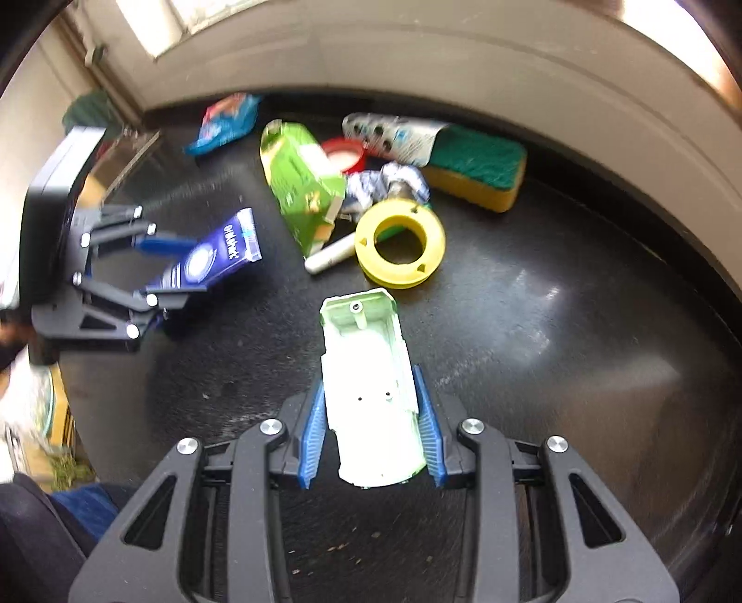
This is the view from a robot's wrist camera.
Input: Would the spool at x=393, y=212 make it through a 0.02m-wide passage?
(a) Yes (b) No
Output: b
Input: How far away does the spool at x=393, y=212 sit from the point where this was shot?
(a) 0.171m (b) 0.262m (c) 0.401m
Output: a
